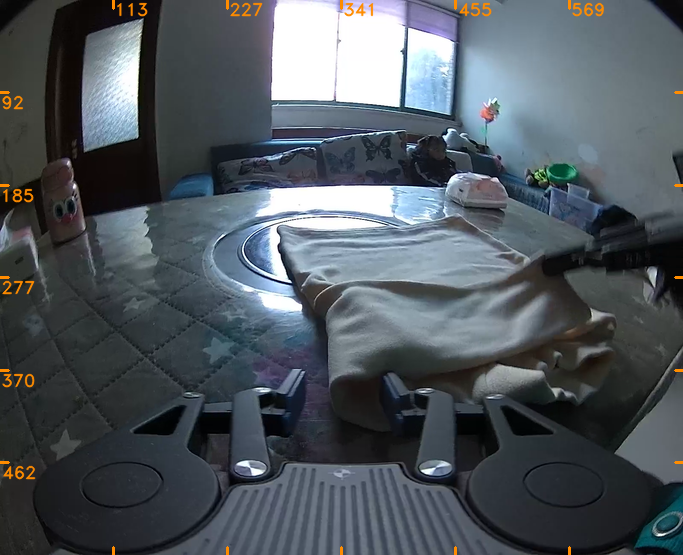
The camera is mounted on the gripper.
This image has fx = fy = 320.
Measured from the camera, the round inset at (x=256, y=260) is 13.4 inches away.
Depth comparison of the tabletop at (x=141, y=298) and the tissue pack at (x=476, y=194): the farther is the tissue pack.
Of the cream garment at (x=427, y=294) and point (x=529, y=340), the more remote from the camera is the cream garment at (x=427, y=294).
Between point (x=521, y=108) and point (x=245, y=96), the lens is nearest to point (x=245, y=96).
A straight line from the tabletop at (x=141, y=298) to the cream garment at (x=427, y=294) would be 10.0 inches long.
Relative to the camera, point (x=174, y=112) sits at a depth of 59.9 inches.
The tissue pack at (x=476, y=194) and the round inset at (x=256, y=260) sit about 19.0 inches from each other.
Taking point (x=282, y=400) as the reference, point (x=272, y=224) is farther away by 13.2 inches.
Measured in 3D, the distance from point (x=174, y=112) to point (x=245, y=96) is 18.5 inches.
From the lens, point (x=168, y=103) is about 58.2 inches away.
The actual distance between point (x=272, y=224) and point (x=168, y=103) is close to 71.5 inches.
